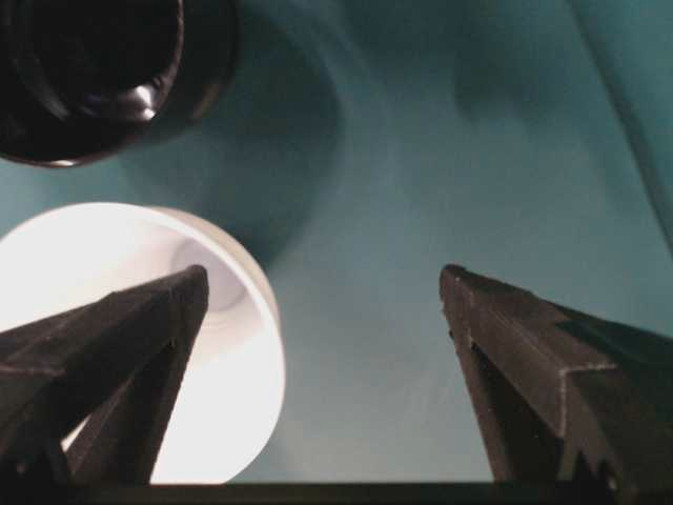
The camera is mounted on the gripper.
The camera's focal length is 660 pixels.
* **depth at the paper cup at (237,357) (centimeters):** 23
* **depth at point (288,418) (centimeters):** 25
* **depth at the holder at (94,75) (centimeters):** 22
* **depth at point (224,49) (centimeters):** 20
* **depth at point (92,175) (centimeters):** 23
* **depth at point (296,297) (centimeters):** 24
